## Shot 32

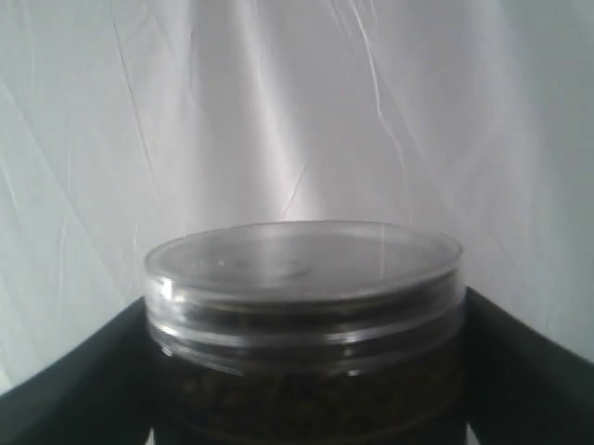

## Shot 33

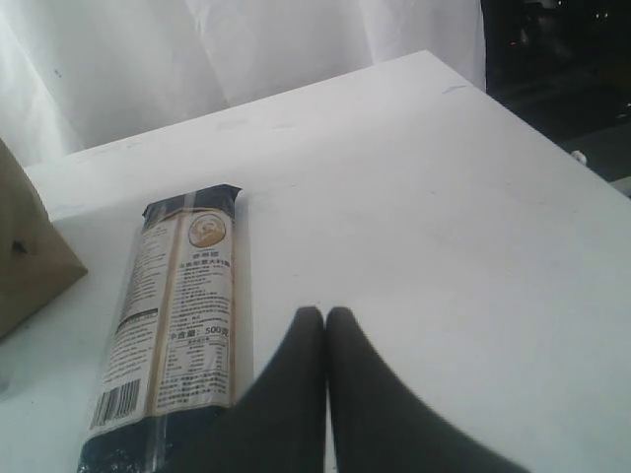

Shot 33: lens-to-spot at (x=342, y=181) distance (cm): 49.6
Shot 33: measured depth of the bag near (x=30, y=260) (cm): 42.6
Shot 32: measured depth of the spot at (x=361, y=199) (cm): 60.6
